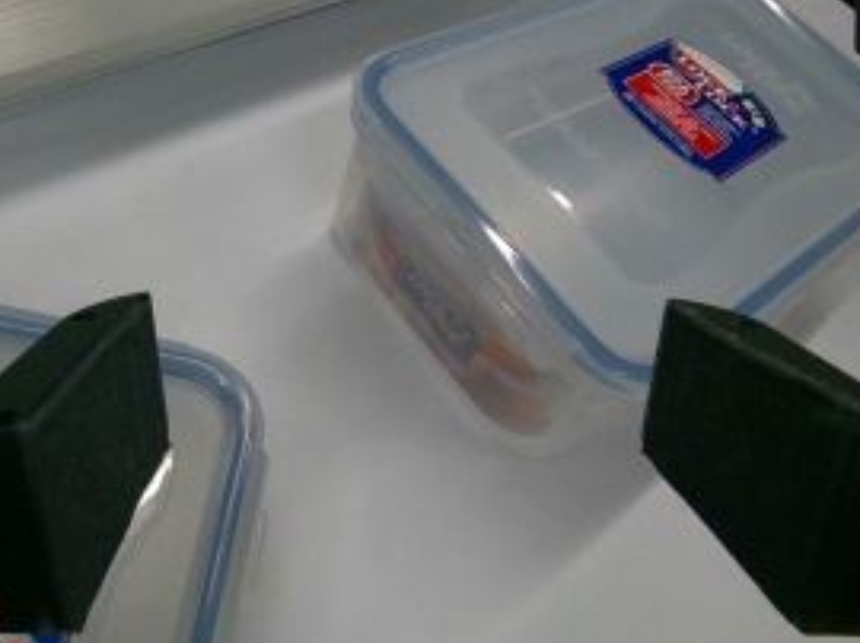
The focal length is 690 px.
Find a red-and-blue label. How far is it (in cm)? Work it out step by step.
Location: (686, 97)
Endpoints: (641, 51), (751, 162)
Span in pixels = √((751 - 641)² + (162 - 51)²) = 156 px
Real span ≈ 5.1 cm
Depth = focal length × real span / span in pixels = 690 × 5.1 / 156 = 22.6 cm
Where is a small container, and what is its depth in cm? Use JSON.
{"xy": [629, 148], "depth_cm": 20.0}
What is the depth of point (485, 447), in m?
0.223
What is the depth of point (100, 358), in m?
0.085
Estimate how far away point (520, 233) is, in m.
0.180
